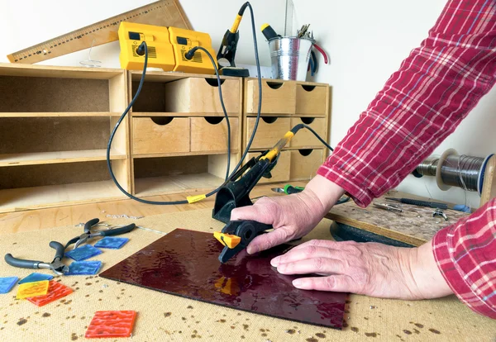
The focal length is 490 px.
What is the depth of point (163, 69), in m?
1.11
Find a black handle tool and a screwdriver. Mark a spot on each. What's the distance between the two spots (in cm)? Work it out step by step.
Black handle tool: at (41, 264), depth ≈ 62.5 cm
Screwdriver: at (420, 202), depth ≈ 83.7 cm
Gap across the image ≈ 55.8 cm
Depth gap = 83.7 - 62.5 = 21.2 cm
Straight-line distance = sqrt(gap across the image^2 + depth gap^2) = sqrt(55.8^2 + 21.2^2) = 59.7 cm
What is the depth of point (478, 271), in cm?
47.5
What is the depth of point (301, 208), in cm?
65.5
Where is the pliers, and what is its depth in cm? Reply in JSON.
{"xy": [97, 233], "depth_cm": 74.3}
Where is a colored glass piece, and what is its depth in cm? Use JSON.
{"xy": [226, 280], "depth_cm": 58.7}
